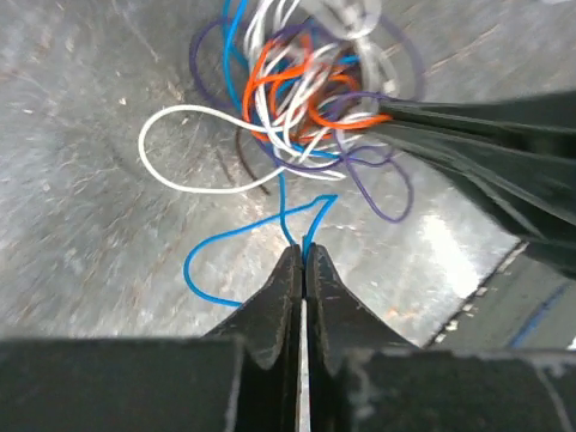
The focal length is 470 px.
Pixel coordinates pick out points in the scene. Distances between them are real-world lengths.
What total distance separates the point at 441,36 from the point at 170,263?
0.190 m

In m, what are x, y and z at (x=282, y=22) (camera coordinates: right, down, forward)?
(-0.003, -0.088, 0.210)

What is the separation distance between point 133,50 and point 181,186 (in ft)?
0.191

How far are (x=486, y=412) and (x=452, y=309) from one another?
0.940 ft

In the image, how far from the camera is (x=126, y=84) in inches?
7.42

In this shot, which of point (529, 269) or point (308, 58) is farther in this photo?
point (529, 269)

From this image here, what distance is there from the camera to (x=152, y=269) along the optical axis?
0.207 metres

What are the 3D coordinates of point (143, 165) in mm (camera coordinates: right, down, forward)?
(-60, -21, 198)

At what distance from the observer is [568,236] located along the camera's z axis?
0.155 metres

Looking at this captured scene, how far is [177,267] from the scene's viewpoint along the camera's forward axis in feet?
0.695

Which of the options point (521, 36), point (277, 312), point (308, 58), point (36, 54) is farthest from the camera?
point (521, 36)

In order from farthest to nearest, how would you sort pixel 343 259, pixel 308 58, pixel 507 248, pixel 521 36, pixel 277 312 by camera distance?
1. pixel 507 248
2. pixel 521 36
3. pixel 343 259
4. pixel 308 58
5. pixel 277 312

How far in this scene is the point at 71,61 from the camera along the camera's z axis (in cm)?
17.8

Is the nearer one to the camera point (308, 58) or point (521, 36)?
point (308, 58)

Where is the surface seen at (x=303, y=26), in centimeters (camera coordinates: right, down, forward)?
(0.7, -8.6, 20.9)

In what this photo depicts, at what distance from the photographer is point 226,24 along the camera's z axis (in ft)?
0.662

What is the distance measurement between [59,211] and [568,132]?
182 millimetres

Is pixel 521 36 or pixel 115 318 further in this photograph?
pixel 521 36

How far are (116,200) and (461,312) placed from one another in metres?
0.223

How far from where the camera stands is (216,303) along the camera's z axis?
22.4 cm

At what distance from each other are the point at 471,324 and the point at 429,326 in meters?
0.037

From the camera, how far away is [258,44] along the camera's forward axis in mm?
206

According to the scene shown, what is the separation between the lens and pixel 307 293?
0.107 m
